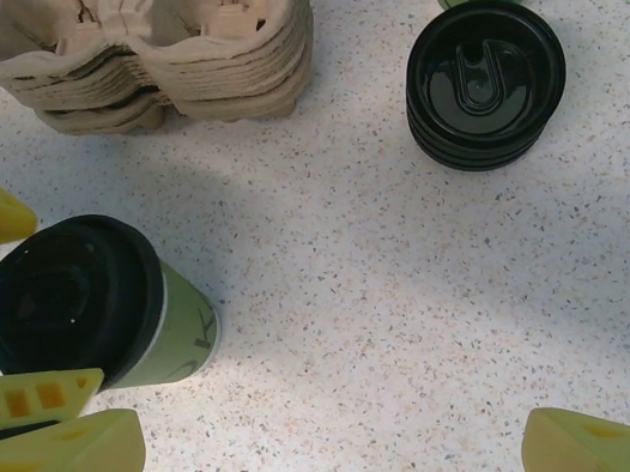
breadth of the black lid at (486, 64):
8.8 cm.
